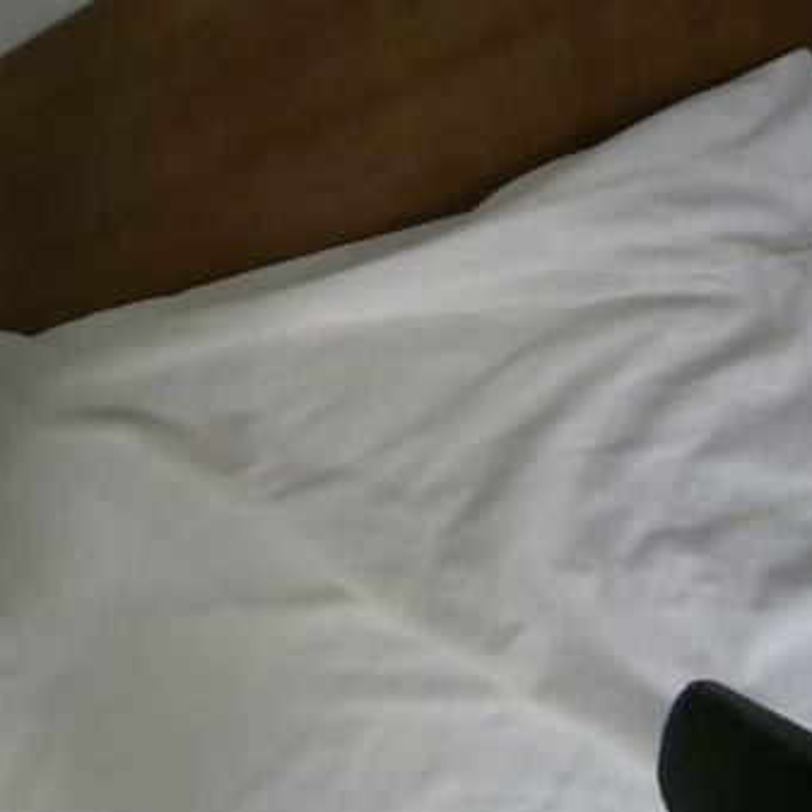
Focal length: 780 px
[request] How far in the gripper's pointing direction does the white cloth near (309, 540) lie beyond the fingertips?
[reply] 8.4 in
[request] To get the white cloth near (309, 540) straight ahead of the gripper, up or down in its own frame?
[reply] down
